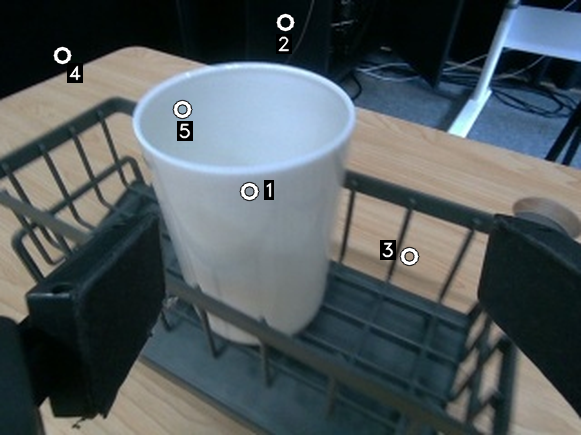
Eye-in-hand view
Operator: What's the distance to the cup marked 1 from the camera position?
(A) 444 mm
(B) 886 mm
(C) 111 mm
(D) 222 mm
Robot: (C)
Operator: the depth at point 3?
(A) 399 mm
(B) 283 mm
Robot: (B)
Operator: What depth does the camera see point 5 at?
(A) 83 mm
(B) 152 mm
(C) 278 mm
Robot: (B)
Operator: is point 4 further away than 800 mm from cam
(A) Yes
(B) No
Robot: (A)
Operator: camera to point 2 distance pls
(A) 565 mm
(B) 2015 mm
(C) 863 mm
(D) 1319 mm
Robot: (D)
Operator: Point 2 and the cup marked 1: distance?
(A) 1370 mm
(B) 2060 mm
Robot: (A)
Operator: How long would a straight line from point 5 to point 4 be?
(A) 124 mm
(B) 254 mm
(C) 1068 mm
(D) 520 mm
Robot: (C)
